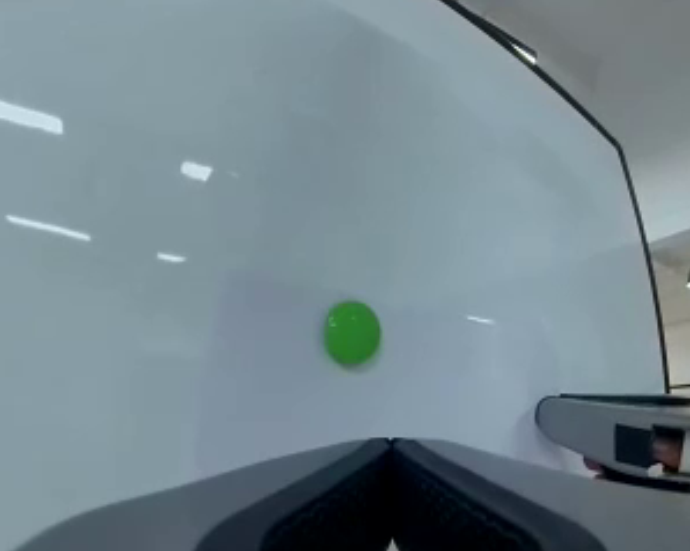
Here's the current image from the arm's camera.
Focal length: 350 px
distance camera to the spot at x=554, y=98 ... 37.7 cm.
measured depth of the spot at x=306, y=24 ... 20.6 cm.
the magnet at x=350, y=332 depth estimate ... 16.8 cm.
